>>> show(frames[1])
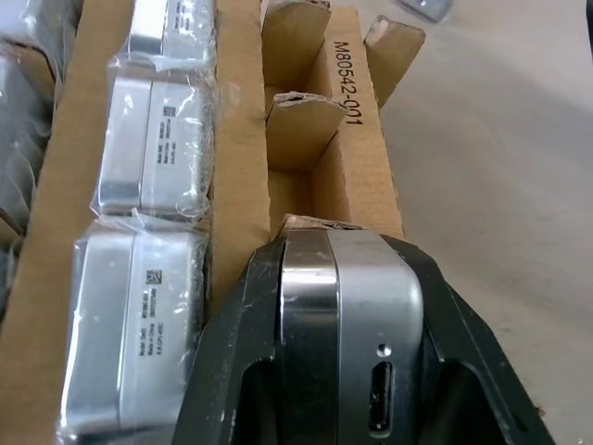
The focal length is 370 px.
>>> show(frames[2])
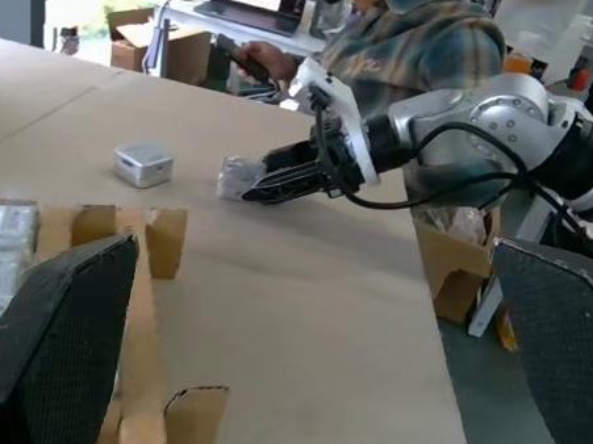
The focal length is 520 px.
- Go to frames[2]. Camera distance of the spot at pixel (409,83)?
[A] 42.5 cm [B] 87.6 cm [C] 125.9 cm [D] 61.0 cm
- [B]
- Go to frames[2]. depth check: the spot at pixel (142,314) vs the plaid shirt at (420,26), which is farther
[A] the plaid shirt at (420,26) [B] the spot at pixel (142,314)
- [A]
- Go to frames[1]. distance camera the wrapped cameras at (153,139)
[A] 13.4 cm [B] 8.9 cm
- [B]
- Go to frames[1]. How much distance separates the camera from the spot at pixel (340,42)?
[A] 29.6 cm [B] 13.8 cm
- [B]
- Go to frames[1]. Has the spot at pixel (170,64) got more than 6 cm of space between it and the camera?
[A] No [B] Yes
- [B]
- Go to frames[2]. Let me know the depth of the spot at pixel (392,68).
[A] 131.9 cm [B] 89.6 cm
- [B]
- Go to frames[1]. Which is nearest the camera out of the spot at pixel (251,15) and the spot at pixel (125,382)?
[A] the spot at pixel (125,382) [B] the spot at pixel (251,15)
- [A]
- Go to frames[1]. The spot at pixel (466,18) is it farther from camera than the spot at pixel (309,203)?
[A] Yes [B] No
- [A]
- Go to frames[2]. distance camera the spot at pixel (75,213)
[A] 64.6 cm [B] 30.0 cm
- [B]
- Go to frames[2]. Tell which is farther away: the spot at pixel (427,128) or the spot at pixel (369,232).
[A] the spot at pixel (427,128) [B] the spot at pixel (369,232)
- [B]
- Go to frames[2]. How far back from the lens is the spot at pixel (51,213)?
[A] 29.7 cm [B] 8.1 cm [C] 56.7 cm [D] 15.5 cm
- [A]
